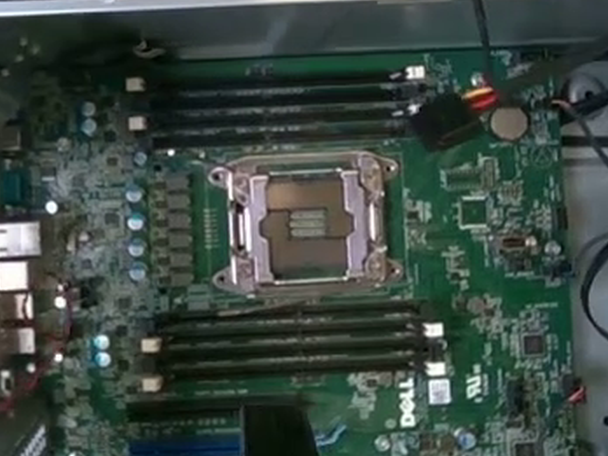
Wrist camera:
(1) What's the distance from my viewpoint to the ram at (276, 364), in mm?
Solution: Roughly 381mm
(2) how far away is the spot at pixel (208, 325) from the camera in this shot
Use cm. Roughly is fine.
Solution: Roughly 38cm
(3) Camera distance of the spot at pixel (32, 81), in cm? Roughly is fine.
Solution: Roughly 36cm
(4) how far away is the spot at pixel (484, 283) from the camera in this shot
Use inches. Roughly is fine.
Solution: Roughly 15in
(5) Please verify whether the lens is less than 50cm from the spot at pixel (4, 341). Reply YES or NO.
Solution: YES
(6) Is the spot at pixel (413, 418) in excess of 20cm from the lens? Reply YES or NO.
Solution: YES
